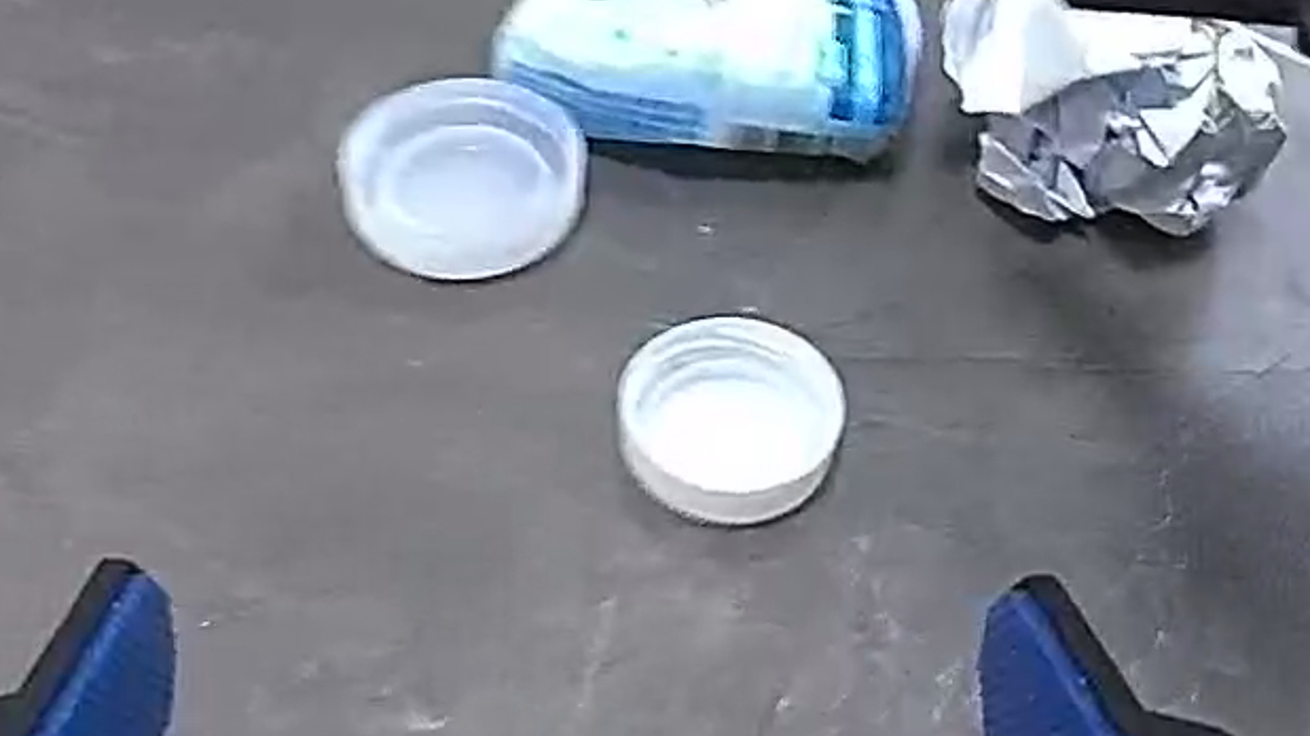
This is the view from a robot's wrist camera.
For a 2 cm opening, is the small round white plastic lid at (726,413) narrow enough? no
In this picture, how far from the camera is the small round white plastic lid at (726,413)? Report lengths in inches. about 7.1 in
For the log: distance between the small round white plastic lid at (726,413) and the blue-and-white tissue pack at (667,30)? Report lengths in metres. about 0.075 m
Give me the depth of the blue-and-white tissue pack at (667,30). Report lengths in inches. about 8.8 in
